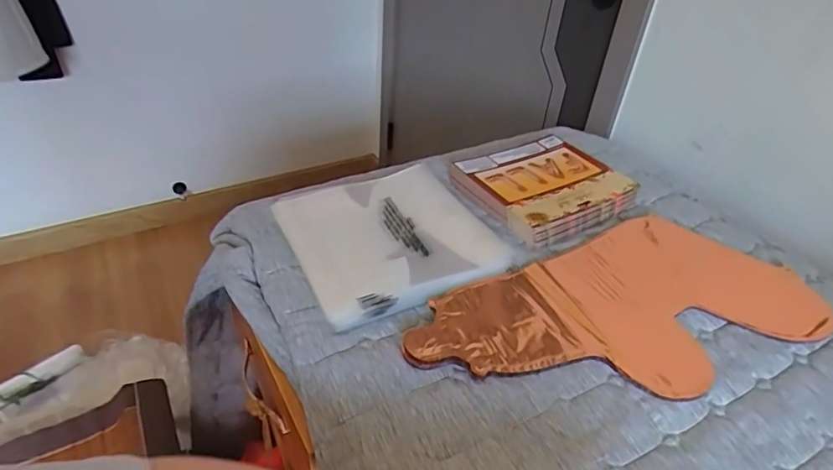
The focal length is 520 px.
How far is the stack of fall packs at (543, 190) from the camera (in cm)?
70.6
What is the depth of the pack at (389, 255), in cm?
60.2
